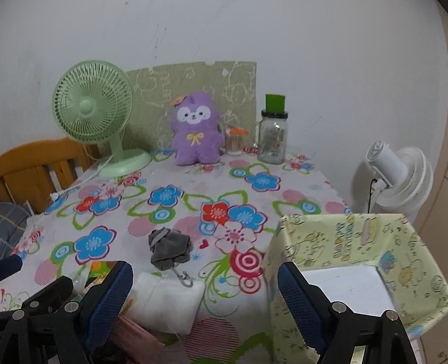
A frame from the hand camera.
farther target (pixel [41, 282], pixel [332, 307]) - Pixel [41, 282]
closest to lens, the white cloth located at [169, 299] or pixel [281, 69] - The white cloth located at [169, 299]
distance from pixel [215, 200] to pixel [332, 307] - 34.6 cm
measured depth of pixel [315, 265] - 23.0 cm
